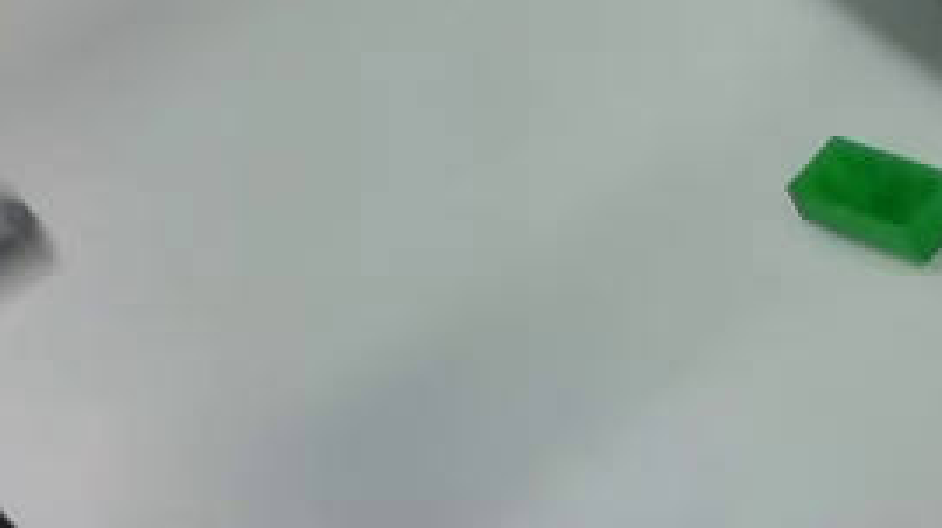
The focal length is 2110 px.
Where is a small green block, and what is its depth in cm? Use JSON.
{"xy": [898, 204], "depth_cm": 39.0}
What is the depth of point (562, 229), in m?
0.444
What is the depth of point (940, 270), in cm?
38.7
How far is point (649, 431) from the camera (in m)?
0.392
